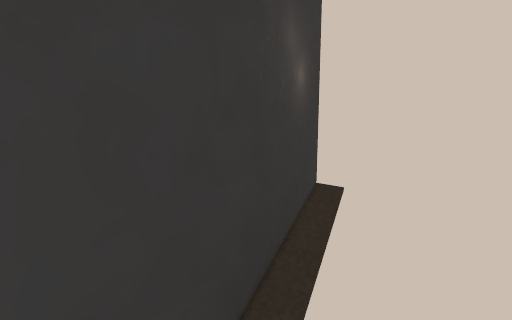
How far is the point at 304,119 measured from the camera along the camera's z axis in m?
2.269

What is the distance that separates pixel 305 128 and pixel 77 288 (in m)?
2.173

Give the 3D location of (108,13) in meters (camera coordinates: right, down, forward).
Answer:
(-0.407, -0.405, 0.574)

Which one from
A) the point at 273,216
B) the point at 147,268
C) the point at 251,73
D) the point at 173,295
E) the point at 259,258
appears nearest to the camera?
the point at 147,268

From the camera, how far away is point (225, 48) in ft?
3.318

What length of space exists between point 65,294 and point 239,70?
1.110 meters

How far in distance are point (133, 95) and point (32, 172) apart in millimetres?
320

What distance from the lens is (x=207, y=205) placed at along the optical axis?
103.3 cm

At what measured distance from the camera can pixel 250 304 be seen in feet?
5.130

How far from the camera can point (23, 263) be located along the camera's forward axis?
48.6 centimetres

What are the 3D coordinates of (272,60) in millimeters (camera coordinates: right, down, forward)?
(115, -696, 1453)

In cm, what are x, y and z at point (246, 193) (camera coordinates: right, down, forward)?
(-6.2, 21.9, 135.7)

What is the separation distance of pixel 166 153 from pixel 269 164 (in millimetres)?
939

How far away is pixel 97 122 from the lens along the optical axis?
1.910 ft

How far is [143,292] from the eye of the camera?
2.542 ft

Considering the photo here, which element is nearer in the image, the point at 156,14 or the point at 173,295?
the point at 156,14

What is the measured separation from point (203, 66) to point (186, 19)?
17.4 centimetres

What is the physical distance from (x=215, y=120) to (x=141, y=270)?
682 mm

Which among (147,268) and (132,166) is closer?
(132,166)

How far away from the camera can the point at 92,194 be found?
59.2 cm

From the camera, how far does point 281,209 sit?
1971 mm

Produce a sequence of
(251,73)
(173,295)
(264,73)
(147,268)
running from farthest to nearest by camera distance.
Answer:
(264,73), (251,73), (173,295), (147,268)

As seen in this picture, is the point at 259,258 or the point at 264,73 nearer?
the point at 264,73
